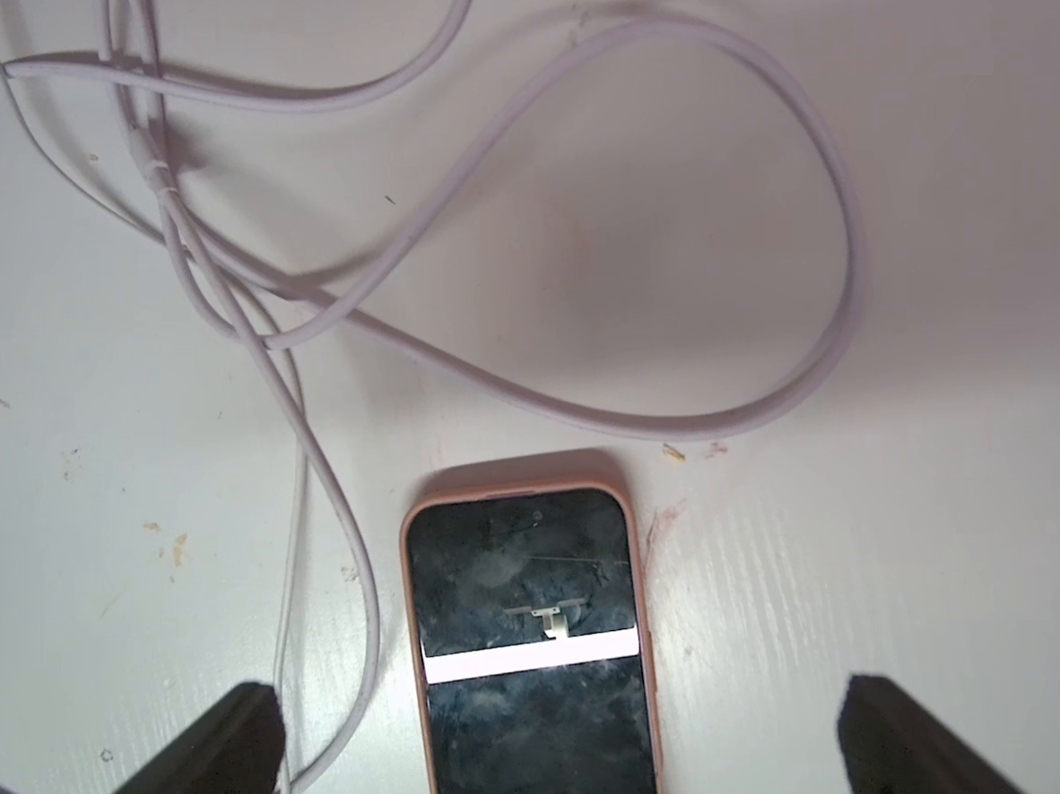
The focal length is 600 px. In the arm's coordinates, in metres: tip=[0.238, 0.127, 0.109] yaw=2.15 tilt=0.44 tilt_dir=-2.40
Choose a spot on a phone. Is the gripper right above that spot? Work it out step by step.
Phone: pixel (518, 560)
Going straight down, the gripper lands at: (579, 542)
Gap right in the picture ≈ -0.020 m
Gap up in the picture ≈ -0.006 m
Picture right, in the arm's axes = (cos(yaw), sin(yaw)) = (cos(2.15), sin(2.15)) = (-0.547, 0.837)
Picture up, in the arm's axes = (-sin(yaw), cos(yaw)) = (-0.837, -0.547)
Move = gap right × picture right + gap up × picture up = -0.020 × (-0.547, 0.837) + (-0.006) × (-0.837, -0.547) = (0.016, -0.013) m
Target = tip + move = (0.238, 0.127) + (0.016, -0.013) = (0.254, 0.114) m
Length of the move = √(0.016² + (-0.013)²) = 0.021 m
Lined up (within 0.02 m)? 0.021 ≥ 0.02, so no
